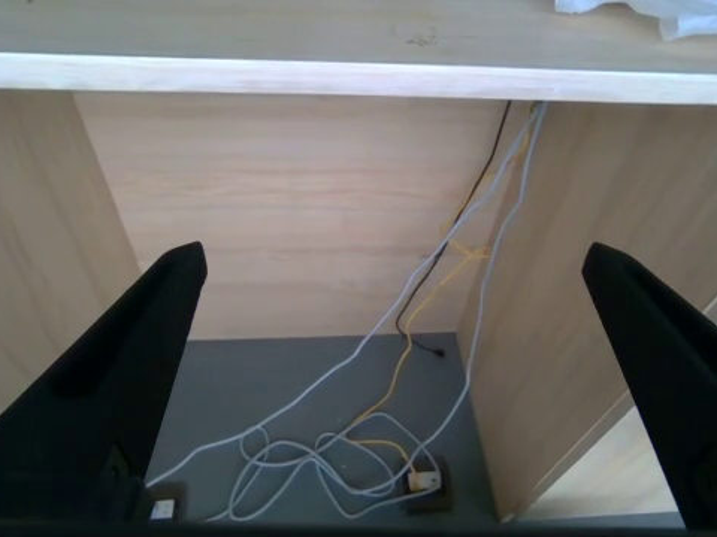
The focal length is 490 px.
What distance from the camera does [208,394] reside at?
118.0 cm

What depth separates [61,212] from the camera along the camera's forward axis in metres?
0.75

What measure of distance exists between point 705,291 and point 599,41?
0.33 metres

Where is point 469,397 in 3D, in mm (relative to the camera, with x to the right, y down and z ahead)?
(269, 315, 1201)

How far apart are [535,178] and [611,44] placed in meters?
0.58

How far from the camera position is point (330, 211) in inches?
39.07

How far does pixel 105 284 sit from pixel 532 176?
2.523 feet

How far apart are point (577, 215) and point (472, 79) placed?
540 millimetres

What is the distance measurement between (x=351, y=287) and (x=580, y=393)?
0.56 m

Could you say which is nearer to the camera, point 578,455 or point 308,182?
point 578,455

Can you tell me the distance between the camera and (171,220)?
981mm

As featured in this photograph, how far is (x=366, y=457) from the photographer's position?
1101 mm

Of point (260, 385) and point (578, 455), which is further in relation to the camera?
point (260, 385)

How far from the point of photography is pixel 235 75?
25.6 centimetres

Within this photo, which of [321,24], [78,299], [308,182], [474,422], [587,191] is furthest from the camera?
[474,422]

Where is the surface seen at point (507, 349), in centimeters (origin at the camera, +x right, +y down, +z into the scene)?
(29.6, 16.5, 99.4)

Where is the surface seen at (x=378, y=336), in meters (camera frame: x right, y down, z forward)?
(0.054, 0.180, 1.296)

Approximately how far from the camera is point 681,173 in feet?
1.76

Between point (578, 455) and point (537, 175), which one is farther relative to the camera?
point (537, 175)

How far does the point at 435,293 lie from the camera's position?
119.9 cm

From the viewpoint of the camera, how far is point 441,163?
92.8 centimetres

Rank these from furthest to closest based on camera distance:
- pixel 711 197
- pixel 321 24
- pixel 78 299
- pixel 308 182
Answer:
pixel 308 182, pixel 78 299, pixel 711 197, pixel 321 24

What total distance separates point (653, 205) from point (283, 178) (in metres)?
0.60
